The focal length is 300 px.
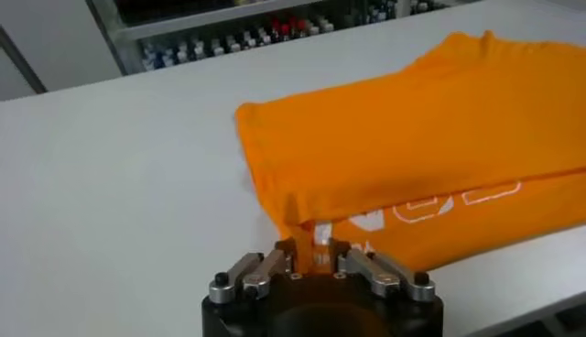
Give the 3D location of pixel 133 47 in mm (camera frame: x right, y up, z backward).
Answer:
(-677, 533, -1267)

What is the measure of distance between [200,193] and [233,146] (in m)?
0.09

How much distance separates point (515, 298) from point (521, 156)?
165 millimetres

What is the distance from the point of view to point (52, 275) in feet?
0.90

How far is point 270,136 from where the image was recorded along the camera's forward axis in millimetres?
384

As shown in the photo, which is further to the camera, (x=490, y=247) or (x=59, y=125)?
(x=59, y=125)

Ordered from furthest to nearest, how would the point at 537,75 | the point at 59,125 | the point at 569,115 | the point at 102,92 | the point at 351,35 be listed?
the point at 351,35
the point at 102,92
the point at 59,125
the point at 537,75
the point at 569,115

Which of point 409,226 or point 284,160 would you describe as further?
point 284,160

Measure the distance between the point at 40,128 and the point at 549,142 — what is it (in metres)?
0.70

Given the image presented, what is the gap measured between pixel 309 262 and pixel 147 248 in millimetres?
154

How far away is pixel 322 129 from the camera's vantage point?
0.39 metres

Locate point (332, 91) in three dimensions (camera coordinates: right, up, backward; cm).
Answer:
(5.9, 12.2, -44.8)

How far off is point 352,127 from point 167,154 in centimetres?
24.3

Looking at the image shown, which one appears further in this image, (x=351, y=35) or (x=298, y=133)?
(x=351, y=35)

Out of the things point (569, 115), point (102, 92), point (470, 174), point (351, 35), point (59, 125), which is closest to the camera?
point (470, 174)

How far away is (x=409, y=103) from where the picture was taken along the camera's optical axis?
0.41 meters

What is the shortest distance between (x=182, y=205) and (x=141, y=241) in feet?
0.17

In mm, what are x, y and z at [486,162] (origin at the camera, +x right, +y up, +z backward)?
(201, 11, -312)

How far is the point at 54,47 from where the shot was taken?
5.126 ft

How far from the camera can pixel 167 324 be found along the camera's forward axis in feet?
0.76

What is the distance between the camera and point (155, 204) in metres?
0.33

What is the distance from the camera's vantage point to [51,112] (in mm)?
518

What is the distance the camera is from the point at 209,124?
17.07 inches
